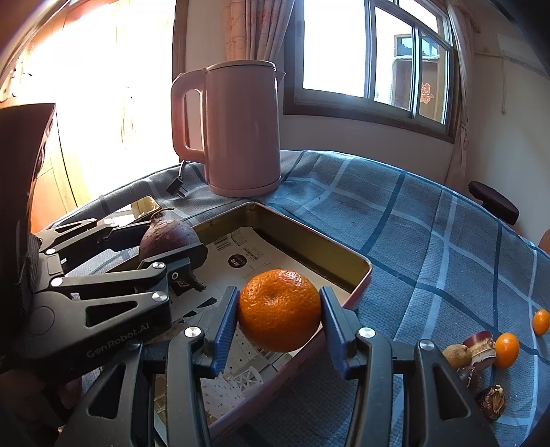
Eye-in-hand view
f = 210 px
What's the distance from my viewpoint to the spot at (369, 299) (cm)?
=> 17.7
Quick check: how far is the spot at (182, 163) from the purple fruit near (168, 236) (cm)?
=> 33.7
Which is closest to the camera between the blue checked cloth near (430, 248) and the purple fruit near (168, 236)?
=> purple fruit
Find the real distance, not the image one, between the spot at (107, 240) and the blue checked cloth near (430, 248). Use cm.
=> 33.6
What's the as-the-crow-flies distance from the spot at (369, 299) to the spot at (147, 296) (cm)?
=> 17.7
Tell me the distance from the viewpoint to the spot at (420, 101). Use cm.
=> 117.1
